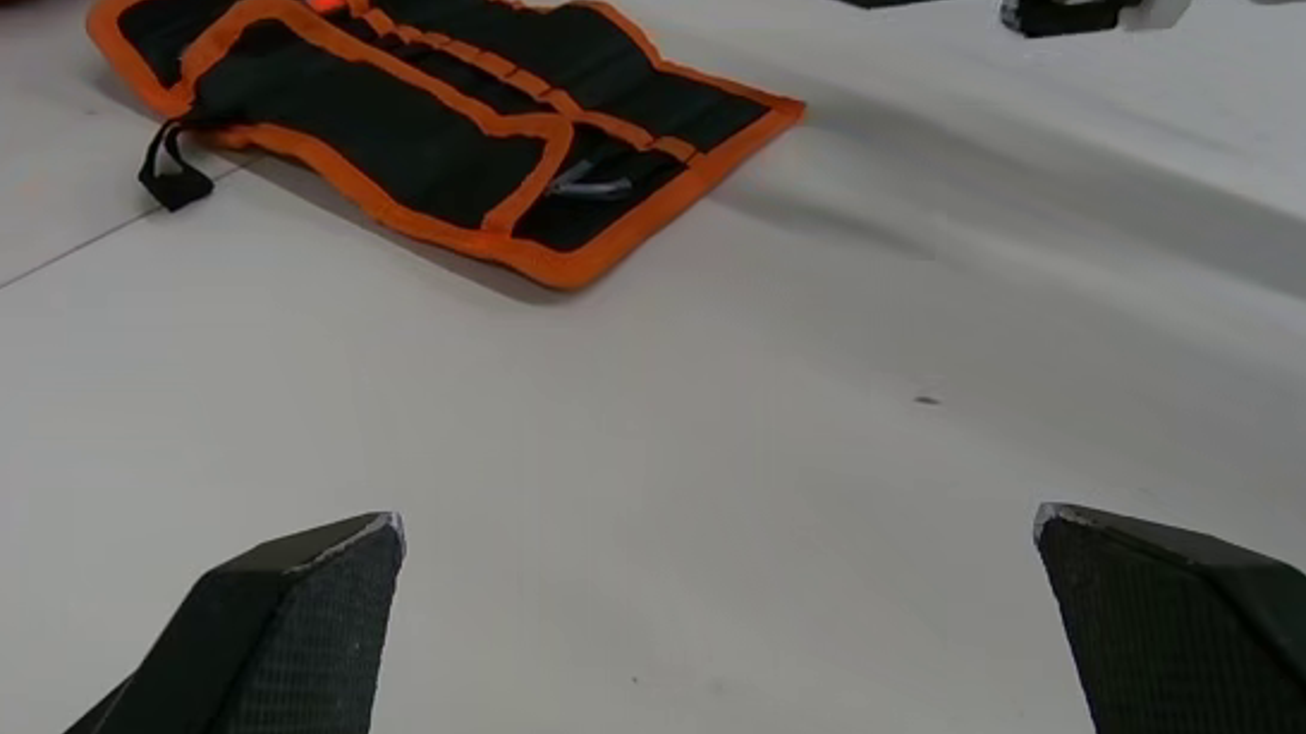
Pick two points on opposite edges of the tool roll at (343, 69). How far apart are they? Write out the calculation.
Physical size ≈ 22.7 cm
Opposite edges: (92, 19), (751, 152)
Apparent size = √((751 − 92)² + (152 − 19)²) = 672 px
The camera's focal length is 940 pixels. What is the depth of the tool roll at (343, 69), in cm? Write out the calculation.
Distance from the camera = focal length × physical size / apparent size = 940 × 22.7 / 672 = 31.8 cm
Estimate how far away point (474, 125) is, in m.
0.313
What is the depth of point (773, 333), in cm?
27.6
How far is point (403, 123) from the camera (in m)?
0.305
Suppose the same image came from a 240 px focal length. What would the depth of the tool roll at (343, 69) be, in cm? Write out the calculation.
Distance from the camera = focal length × physical size / apparent size = 240 × 22.7 / 672 = 8.1 cm
